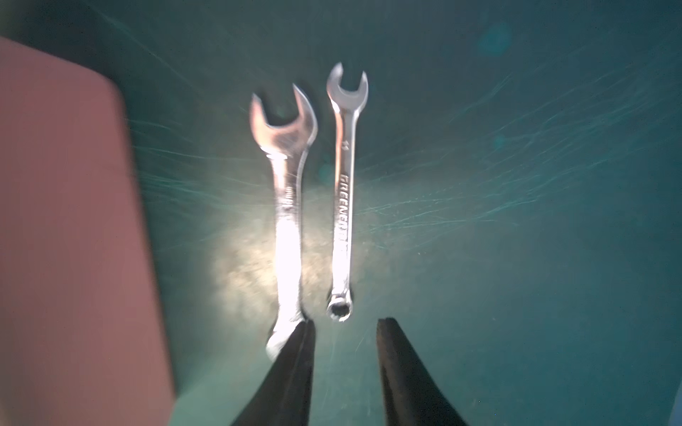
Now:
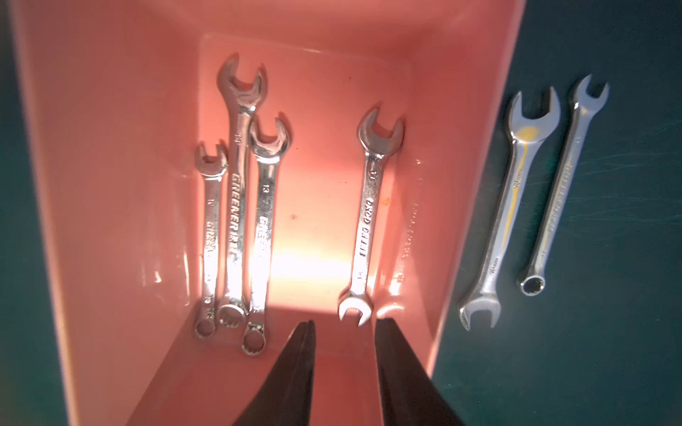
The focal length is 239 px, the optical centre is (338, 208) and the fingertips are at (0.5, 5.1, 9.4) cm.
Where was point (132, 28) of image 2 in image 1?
out of view
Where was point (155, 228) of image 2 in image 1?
out of view
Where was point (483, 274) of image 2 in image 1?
[277, 306]
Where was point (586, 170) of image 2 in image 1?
[374, 176]
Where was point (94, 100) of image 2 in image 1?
out of view
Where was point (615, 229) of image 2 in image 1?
[424, 236]
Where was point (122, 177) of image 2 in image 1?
out of view
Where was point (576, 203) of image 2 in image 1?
[373, 213]
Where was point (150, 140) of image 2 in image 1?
out of view
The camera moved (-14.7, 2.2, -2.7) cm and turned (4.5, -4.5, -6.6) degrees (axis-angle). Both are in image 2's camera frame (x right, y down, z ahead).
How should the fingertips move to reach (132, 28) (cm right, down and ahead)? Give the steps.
In image 1: out of view, so can't triangulate
Depth by eye ≈ 10.4 cm
Right of the camera ≈ -9.0 cm
Down from the camera ≈ -7.3 cm
Offset = (right, down, depth) - fingertips = (-9.0, -7.3, 10.4) - (0.5, 5.1, 9.4) = (-9.5, -12.4, 1.0) cm
If I closed now, would that point be between the fingertips? no
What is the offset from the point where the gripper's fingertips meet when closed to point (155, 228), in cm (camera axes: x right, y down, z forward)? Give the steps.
In image 1: out of view, so can't triangulate
Depth by eye ≈ 13.3 cm
Right of the camera = (x - centre x) · depth / focal length = (155 - 338) · 13.3 / 239 = -10.2 cm
Down from the camera = (y - centre y) · depth / focal length = (228 - 208) · 13.3 / 239 = 1.1 cm
Offset = (right, down, depth) - fingertips = (-10.2, 1.1, 13.3) - (0.5, 5.1, 9.4) = (-10.7, -4.0, 3.9) cm
If I closed now, would that point be between the fingertips? no
